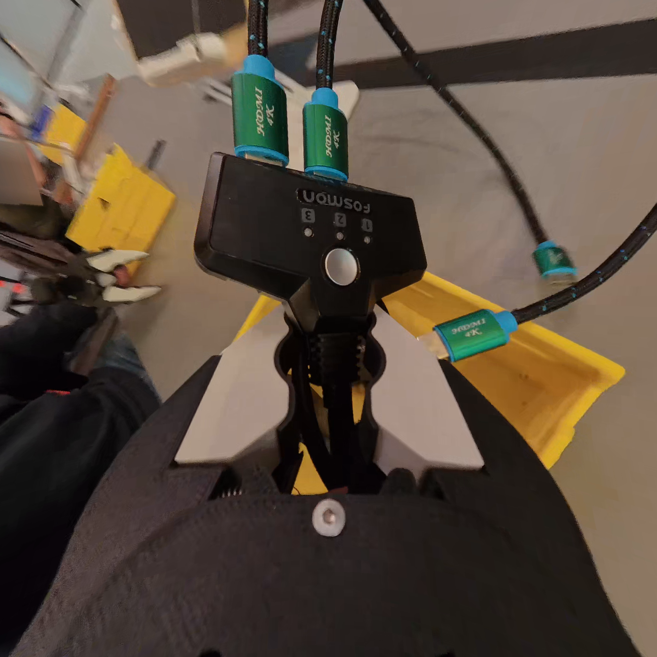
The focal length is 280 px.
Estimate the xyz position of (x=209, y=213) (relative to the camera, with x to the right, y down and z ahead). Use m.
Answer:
(-0.039, -0.038, 0.090)

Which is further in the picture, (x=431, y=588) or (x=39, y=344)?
(x=39, y=344)

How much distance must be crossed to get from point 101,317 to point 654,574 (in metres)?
0.92

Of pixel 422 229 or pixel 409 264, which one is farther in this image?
pixel 422 229

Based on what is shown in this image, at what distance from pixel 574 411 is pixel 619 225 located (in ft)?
0.53

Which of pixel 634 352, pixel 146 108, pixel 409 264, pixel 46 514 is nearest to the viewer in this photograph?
pixel 409 264

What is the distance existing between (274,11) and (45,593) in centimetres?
114.8

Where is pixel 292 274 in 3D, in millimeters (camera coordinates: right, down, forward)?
(-13, -19, 97)

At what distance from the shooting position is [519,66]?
264 mm

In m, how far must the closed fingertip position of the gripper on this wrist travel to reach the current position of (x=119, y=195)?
0.68

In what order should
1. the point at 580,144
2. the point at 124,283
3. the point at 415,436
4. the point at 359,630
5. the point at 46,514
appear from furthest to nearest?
the point at 124,283
the point at 46,514
the point at 580,144
the point at 415,436
the point at 359,630

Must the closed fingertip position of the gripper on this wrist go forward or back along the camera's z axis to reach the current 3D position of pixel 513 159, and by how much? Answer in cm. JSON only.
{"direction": "forward", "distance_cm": 9.6}

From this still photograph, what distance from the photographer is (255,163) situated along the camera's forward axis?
3.85 inches

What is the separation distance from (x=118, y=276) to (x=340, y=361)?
628 millimetres

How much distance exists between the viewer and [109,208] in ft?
1.92

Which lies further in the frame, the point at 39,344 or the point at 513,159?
the point at 39,344

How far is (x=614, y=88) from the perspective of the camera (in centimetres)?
21.8

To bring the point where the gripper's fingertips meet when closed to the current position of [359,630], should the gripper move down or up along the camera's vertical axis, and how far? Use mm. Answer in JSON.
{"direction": "down", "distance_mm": 57}

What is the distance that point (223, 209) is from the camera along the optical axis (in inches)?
3.58

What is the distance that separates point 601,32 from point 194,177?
0.67 meters

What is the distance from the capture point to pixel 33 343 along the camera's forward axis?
573 mm

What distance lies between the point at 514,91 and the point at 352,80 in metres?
0.24

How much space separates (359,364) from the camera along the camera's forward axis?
121mm

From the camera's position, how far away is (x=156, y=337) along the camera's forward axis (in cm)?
54.8

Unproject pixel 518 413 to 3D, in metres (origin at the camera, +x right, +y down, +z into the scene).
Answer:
(0.137, 0.061, 0.198)

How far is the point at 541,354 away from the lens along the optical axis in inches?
5.99

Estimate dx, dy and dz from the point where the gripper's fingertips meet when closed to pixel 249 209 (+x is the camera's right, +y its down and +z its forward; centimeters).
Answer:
(-2.7, -2.6, -5.8)
